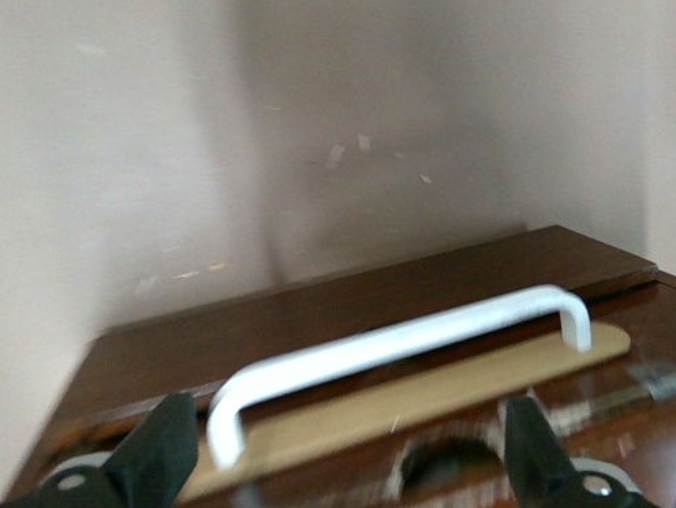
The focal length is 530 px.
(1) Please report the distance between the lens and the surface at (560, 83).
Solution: around 35.6cm
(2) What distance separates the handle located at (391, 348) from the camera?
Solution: around 21.2cm
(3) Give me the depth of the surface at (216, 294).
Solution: around 35.1cm
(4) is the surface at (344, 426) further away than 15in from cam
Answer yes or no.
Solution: no
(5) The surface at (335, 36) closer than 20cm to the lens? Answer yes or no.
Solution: no
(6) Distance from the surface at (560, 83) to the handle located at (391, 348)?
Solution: around 25.1cm
